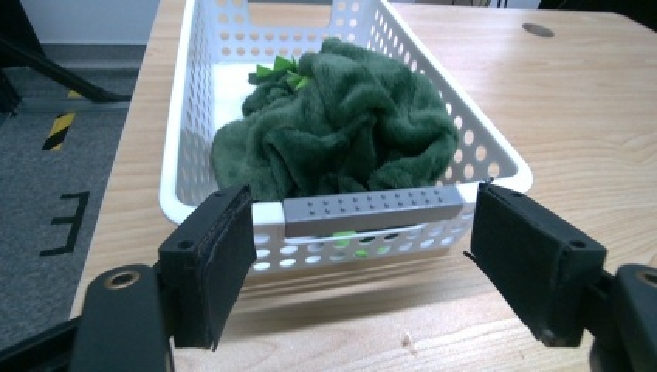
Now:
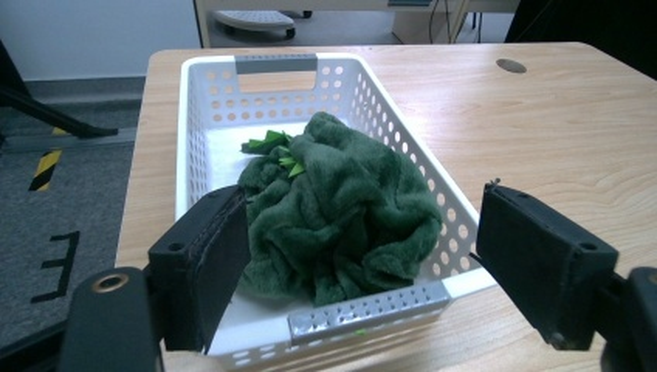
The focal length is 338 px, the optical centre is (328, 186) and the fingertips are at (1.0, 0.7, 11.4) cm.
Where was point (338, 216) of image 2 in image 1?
[345, 123]
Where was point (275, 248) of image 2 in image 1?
[275, 154]
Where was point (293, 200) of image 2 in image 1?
[298, 104]
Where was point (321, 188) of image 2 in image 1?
[329, 90]
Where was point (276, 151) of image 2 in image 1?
[284, 76]
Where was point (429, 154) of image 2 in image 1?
[449, 79]
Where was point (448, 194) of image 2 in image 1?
[468, 116]
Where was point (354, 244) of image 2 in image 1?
[361, 161]
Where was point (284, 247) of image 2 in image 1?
[284, 151]
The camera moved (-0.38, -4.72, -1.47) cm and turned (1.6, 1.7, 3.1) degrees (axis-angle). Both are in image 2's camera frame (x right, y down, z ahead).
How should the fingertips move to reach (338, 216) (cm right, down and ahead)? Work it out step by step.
In image 1: (345, 123)
Lens distortion: small
Corrected for the turn = (345, 123) rotated by (-1.6, -1.7, -3.1) degrees = (332, 132)
Disparity in y = 132 - 216 = -84 px
Pixels from centre = 132 - 186 = -54 px
Depth = (focal length · move down - pixels from centre · move ahead) / disparity = (338 · (-4.72) - (-54) · (-1.47)) / (-84) = (-1595.36 - 79.38) / (-84) = -1674.74 / (-84) = 19.9 cm
Right of the camera = (x - centre x) · depth / focal length = (338 - 328) · 19.9 / 338 = 0.6 cm
Down from the camera = (y - centre y) · depth / focal length = (216 - 186) · 19.9 / 338 = 1.8 cm
From the fingertips = (right, down, depth) - fingertips = (0.6, 1.8, 19.9) - (1.0, 0.7, 11.4) = (-0.4, 1.1, 8.5) cm
If I closed now, would that point be between the fingertips? no
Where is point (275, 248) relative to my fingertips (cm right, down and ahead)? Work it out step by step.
In image 1: (275, 154)
Lens distortion: small
Corrected for the turn = (275, 154) rotated by (-1.6, -1.7, -3.1) degrees = (263, 167)
Disparity in y = 167 - 248 = -81 px
Pixels from centre = 167 - 186 = -19 px
Depth = (focal length · move down - pixels from centre · move ahead) / disparity = (338 · (-4.72) - (-19) · (-1.47)) / (-81) = (-1595.36 - 27.93) / (-81) = -1623.29 / (-81) = 20.0 cm
Right of the camera = (x - centre x) · depth / focal length = (275 - 328) · 20.0 / 338 = -3.1 cm
Down from the camera = (y - centre y) · depth / focal length = (248 - 186) · 20.0 / 338 = 3.7 cm
From the fingertips = (right, down, depth) - fingertips = (-3.1, 3.7, 20.0) - (1.0, 0.7, 11.4) = (-4.1, 3.0, 8.6) cm
If I closed now, would that point be between the fingertips? no
